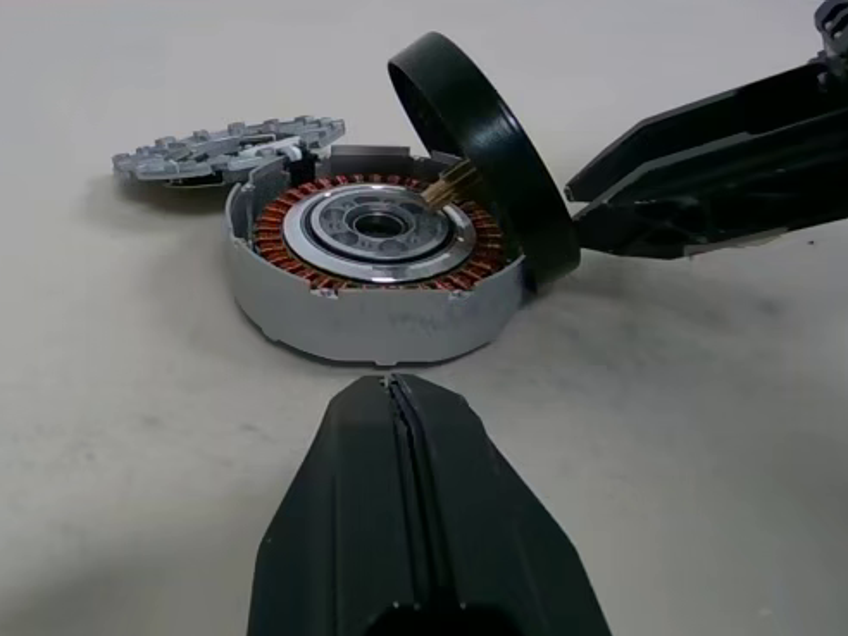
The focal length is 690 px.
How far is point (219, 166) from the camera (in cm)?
23.7
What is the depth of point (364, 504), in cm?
6.7
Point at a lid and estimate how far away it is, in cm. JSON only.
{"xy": [459, 114], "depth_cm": 18.3}
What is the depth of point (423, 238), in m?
0.200
